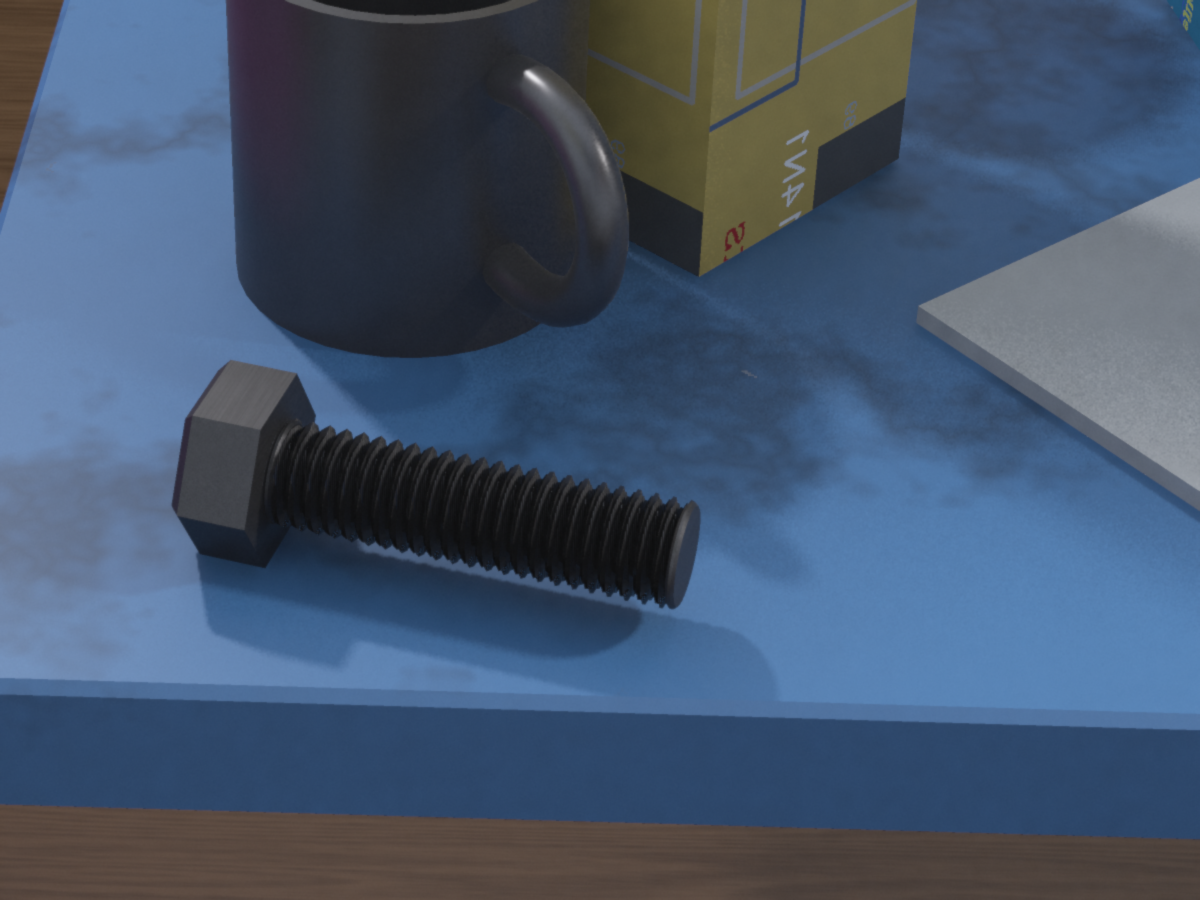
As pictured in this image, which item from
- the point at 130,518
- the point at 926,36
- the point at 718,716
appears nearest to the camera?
the point at 718,716

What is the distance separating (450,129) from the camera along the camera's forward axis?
56.4 cm

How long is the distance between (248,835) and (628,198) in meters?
0.948

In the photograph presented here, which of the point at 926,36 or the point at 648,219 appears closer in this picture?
the point at 648,219

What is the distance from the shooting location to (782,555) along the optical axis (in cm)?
54.8

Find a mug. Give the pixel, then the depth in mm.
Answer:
[420,171], 568 mm

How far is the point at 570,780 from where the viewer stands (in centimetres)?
52.5

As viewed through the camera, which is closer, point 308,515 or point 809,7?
point 308,515

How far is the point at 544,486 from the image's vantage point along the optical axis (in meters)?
0.523

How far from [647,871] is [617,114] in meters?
0.939

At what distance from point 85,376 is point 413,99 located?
0.287 feet

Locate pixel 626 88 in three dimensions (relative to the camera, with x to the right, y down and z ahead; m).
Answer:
(0.005, -0.074, 0.610)

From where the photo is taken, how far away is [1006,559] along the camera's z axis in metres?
0.550

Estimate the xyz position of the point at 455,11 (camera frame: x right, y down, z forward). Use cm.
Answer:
(-3.0, -9.1, 62.3)

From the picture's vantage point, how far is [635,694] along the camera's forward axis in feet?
1.693

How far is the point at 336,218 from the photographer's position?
22.70 inches

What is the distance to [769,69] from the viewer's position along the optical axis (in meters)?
0.606

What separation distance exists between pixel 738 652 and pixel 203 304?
0.147 m
